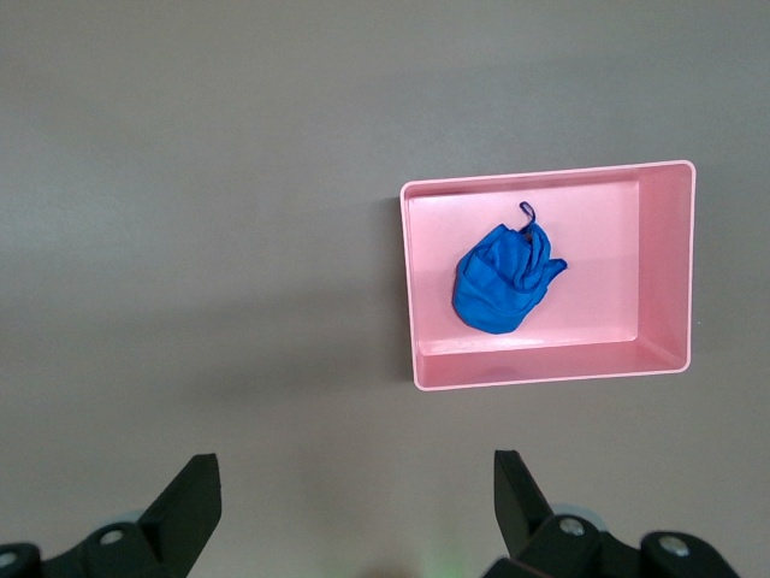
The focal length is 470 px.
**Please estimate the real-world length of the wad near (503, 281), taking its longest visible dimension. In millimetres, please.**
153 mm

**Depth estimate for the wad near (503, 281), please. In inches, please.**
23.6 in

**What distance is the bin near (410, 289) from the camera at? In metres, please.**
0.548 m

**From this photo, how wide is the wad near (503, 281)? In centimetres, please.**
10.9 cm

